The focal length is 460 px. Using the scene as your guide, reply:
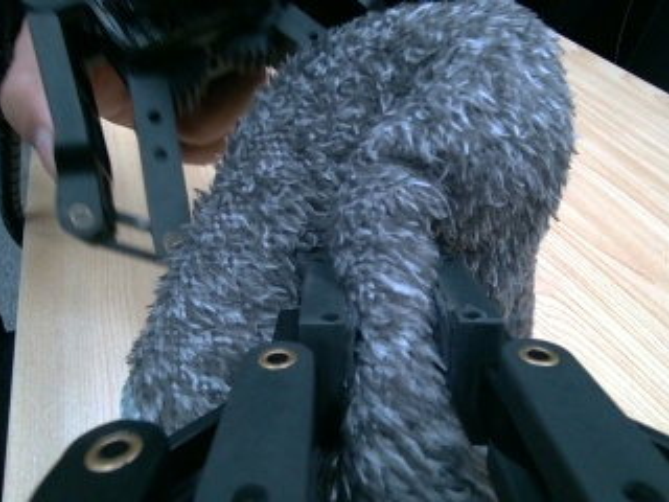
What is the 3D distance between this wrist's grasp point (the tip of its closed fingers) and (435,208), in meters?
0.033

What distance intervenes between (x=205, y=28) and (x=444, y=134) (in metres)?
0.072

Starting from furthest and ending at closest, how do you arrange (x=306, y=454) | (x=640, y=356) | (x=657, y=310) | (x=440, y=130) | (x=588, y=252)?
(x=588, y=252) > (x=657, y=310) > (x=640, y=356) > (x=440, y=130) > (x=306, y=454)

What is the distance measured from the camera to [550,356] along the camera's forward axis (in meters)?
0.068

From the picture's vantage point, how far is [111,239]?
10.9 cm

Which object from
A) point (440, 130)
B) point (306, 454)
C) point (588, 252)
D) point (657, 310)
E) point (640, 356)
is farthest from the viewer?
point (588, 252)

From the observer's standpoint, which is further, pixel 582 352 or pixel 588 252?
pixel 588 252

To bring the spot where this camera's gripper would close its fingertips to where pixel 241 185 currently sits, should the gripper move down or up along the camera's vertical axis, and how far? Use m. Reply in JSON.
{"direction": "up", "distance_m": 0.020}

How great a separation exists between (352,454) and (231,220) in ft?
0.159

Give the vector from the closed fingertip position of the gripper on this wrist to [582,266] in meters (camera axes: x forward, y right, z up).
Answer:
(0.174, 0.147, -0.004)

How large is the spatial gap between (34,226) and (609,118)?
479 millimetres

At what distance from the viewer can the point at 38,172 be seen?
1.033 ft

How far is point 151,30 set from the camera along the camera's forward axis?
11.1 cm

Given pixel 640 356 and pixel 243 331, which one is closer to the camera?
pixel 243 331

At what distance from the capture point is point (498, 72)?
86mm

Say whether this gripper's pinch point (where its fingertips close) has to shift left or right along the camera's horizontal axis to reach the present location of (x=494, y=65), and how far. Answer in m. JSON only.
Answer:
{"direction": "right", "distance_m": 0.020}

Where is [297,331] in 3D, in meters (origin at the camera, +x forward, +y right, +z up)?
(0.083, -0.007, -0.015)

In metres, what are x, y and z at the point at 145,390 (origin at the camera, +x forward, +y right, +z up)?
(0.081, -0.034, -0.025)

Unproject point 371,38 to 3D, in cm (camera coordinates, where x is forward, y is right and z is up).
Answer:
(9.0, 0.7, 4.2)

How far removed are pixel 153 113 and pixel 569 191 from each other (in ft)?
1.047

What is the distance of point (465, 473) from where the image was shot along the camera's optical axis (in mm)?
68

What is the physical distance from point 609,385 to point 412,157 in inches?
8.25

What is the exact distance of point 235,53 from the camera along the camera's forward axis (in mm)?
128

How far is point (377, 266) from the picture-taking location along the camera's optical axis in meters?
0.081

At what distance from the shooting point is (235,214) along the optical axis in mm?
90

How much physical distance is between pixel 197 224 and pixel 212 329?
0.079 feet

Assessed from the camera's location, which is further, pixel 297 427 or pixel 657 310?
pixel 657 310
